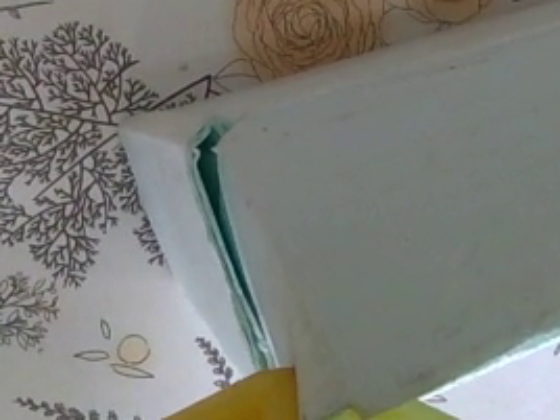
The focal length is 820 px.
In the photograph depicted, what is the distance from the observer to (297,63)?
20.2 cm

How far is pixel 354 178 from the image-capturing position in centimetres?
9.6

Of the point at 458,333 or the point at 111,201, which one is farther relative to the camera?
the point at 111,201

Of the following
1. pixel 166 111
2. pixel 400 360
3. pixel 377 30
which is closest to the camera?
pixel 400 360

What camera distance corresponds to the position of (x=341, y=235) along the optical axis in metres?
0.092

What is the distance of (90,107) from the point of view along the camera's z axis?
0.625 feet

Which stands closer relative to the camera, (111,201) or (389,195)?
(389,195)

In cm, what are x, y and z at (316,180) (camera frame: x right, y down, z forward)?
(0.4, -0.4, 9.5)

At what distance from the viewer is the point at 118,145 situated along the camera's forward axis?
19.3 cm

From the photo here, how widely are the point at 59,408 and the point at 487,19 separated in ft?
0.479

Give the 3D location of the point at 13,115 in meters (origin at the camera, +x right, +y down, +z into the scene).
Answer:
(-0.061, -0.022, 0.186)

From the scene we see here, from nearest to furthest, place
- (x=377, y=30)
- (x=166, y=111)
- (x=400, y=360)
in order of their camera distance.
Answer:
(x=400, y=360), (x=166, y=111), (x=377, y=30)

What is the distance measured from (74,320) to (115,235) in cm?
2.2

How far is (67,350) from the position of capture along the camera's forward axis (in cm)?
19.6

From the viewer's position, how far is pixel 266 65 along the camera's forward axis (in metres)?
0.200

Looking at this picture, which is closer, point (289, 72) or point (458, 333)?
point (458, 333)

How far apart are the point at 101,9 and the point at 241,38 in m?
0.034

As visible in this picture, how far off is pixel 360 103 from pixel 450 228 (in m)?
0.019

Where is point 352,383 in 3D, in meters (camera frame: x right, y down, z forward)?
(0.007, 0.018, 0.086)

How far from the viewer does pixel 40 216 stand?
0.625 ft

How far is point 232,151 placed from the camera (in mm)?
96

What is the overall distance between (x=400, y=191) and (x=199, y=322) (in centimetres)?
11.7

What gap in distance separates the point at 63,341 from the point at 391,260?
0.405 ft
